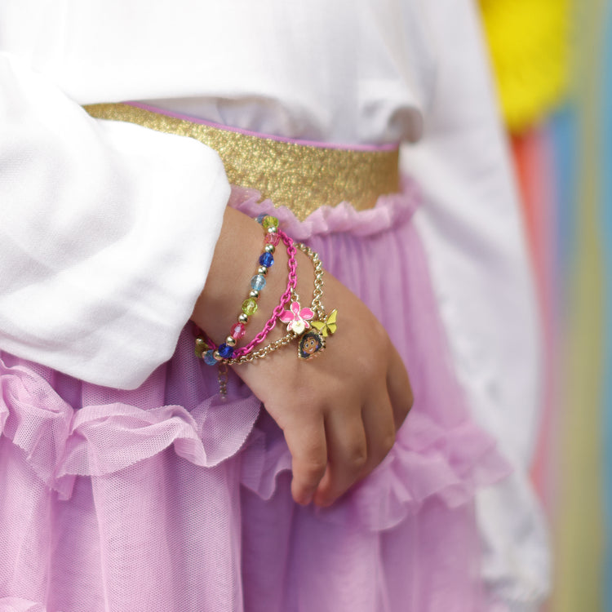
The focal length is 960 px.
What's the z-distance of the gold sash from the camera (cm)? roughly 35 centimetres
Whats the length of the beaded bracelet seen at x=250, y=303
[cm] roughly 5 centimetres
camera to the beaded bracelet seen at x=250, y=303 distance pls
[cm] roughly 31 centimetres
